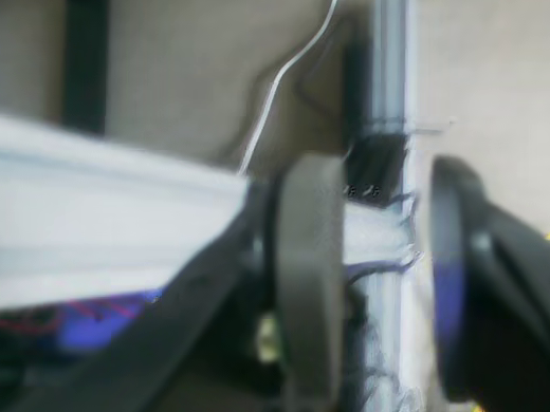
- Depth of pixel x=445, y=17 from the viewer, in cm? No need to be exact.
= 94
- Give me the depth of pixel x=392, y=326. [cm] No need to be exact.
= 89
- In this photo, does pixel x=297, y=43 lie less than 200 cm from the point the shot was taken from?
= Yes
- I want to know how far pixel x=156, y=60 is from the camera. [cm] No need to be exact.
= 110
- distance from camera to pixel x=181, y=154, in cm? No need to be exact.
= 107
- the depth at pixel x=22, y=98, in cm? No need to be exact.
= 117
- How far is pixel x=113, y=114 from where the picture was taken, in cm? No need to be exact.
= 112
